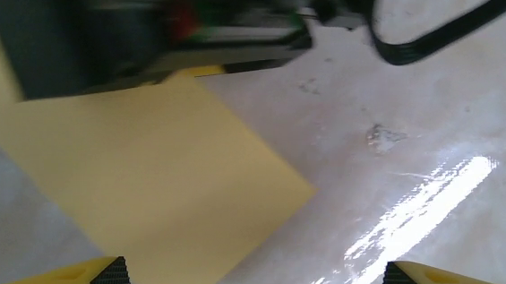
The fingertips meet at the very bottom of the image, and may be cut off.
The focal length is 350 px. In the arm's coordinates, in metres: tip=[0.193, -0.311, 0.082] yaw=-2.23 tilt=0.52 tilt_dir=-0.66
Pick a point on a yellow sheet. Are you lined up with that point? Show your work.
Yellow sheet: pixel (160, 174)
Spot straight below the gripper: (255, 235)
Gap right in the picture ≈ -0.043 m
Gap up in the picture ≈ 0.026 m
Picture right, in the arm's axes = (cos(yaw), sin(yaw)) = (cos(-2.23), sin(-2.23)) = (-0.612, -0.790)
Picture up, in the arm's axes = (-sin(yaw), cos(yaw)) = (0.790, -0.612)
Move = gap right · picture right + gap up · picture up = -0.043 · (-0.612, -0.790) + 0.026 · (0.790, -0.612) = (0.047, 0.018) m
Target = tip + move = (0.193, -0.311) + (0.047, 0.018) = (0.240, -0.293) m
Length of the move = √(0.047² + 0.018²) = 0.050 m
Lined up (within 0.02 m)? 0.050 ≥ 0.02, so no
